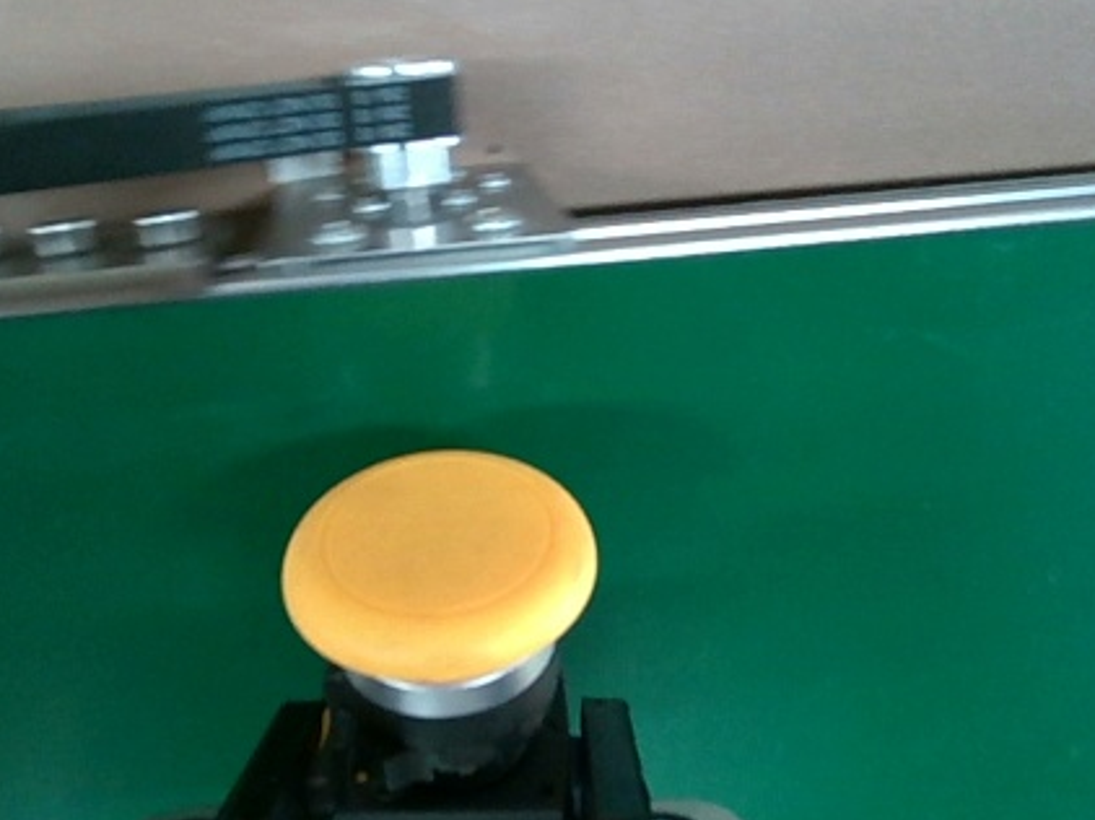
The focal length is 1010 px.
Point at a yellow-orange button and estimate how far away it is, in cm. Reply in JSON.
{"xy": [437, 566], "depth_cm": 12.4}
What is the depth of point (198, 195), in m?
0.196
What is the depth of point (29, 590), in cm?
16.0
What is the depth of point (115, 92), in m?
0.199
